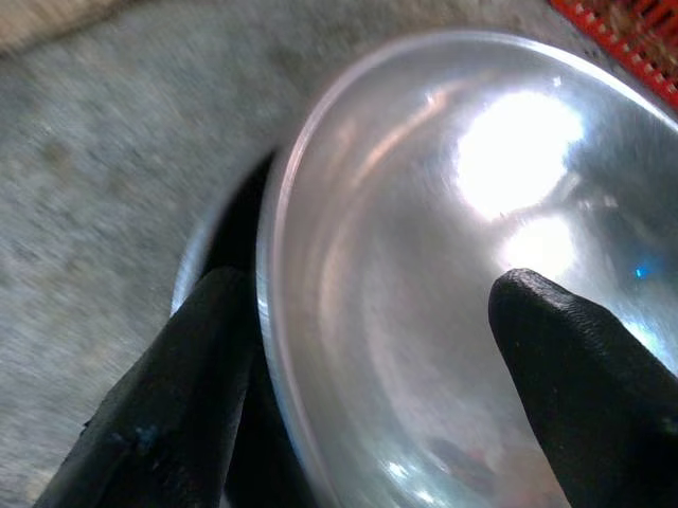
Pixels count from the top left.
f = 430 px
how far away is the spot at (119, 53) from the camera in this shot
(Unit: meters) roughly 0.152 m
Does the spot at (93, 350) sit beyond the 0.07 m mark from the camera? yes
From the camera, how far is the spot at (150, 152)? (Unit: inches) roughly 5.6 in
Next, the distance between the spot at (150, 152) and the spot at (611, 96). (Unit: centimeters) roughly 15.4 cm
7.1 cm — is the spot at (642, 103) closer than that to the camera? no
